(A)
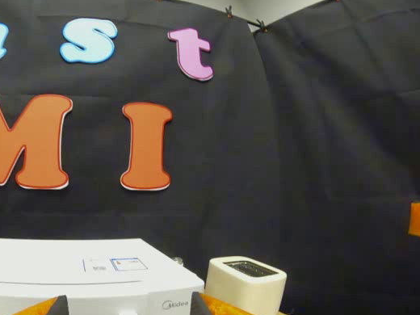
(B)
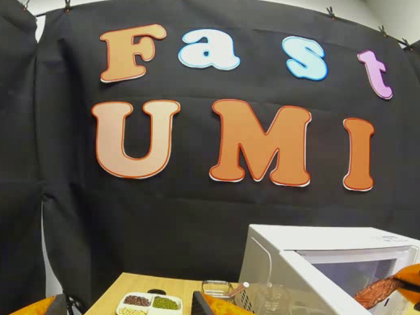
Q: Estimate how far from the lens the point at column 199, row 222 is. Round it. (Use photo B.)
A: Roughly 87 centimeters.
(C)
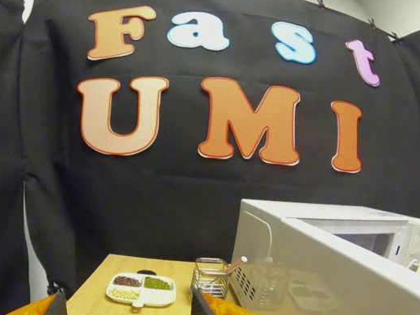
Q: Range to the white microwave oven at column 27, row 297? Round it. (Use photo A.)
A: Roughly 15 centimeters.
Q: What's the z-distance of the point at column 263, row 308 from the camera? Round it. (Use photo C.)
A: Roughly 37 centimeters.
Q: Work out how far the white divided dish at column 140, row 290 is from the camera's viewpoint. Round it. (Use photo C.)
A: Roughly 51 centimeters.
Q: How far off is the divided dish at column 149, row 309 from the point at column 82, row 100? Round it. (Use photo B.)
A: Roughly 90 centimeters.
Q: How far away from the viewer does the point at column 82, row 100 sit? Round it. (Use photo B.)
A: Roughly 94 centimeters.
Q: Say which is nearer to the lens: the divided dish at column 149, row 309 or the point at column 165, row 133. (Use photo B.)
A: The divided dish at column 149, row 309.
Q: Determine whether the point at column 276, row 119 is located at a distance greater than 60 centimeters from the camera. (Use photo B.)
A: Yep.
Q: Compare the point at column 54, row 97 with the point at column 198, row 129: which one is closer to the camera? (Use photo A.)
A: The point at column 54, row 97.
